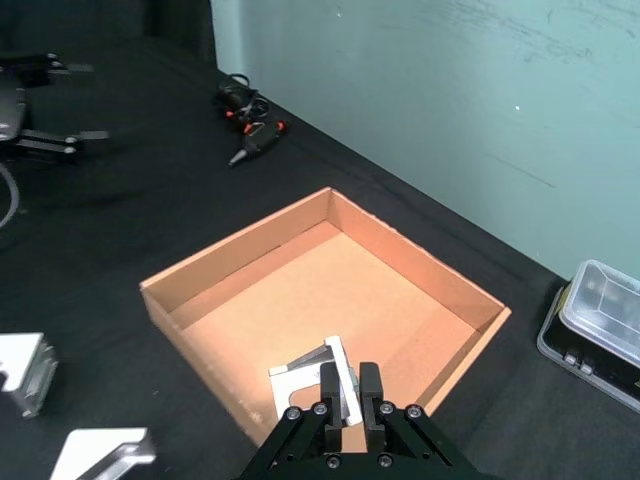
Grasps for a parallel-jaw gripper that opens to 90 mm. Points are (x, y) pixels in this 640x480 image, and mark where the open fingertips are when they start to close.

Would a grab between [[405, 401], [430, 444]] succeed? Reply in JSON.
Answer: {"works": true}

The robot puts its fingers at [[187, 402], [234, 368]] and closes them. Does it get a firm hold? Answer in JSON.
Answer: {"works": true}

